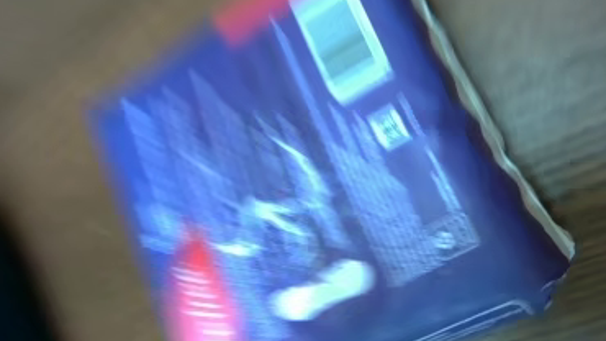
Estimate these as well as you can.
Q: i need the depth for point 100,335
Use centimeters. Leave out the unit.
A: 27.5
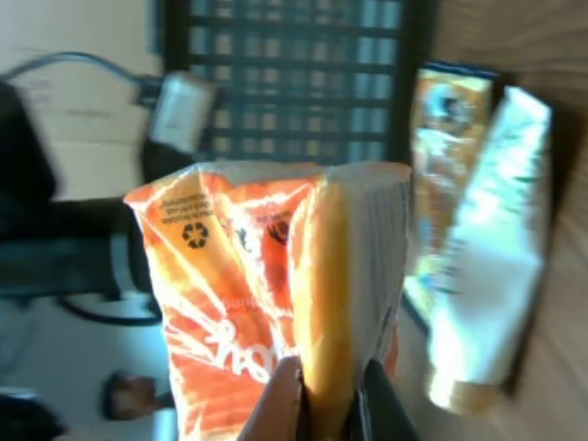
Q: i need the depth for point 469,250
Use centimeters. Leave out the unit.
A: 33.7
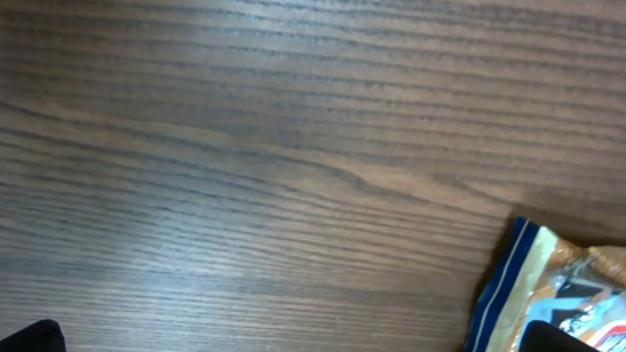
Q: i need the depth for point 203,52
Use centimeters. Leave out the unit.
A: 16.7
